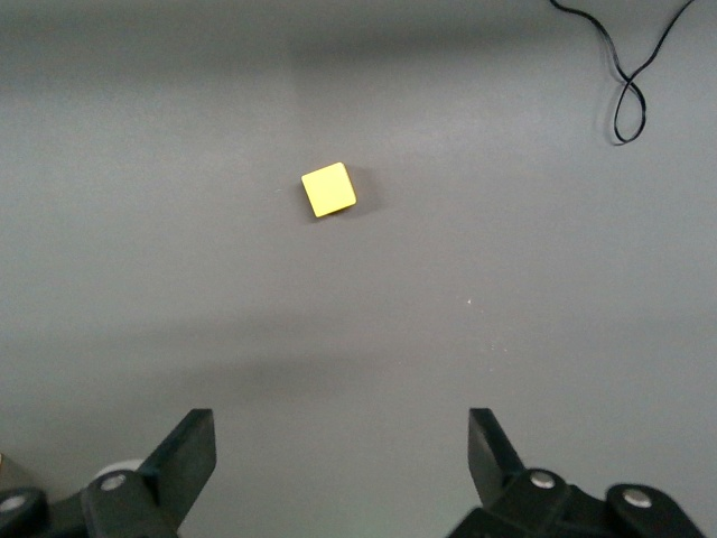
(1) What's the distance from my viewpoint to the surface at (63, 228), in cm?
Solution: 55.9
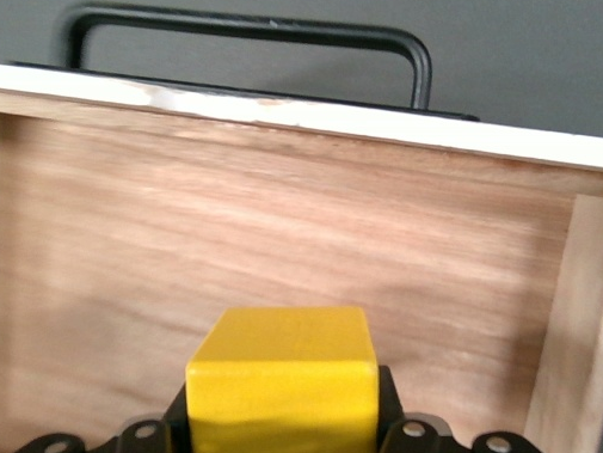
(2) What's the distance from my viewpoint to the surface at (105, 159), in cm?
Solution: 24.0
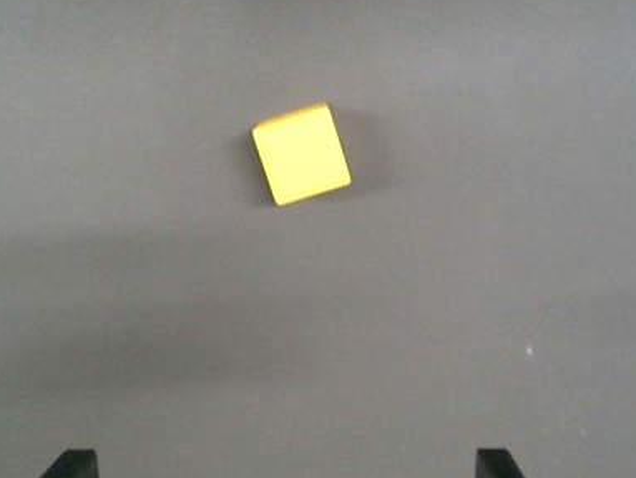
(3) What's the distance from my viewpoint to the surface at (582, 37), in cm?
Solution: 43.7
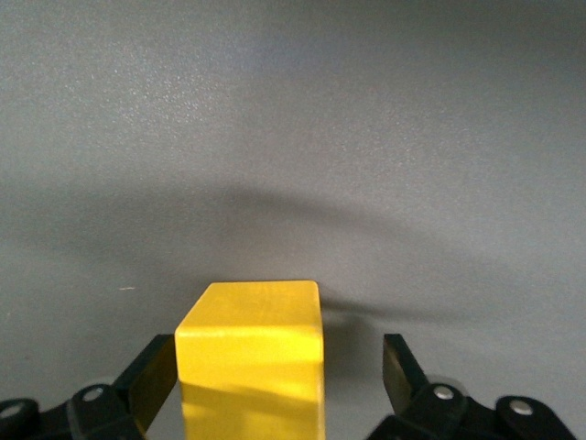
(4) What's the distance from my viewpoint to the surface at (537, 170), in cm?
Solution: 15.8
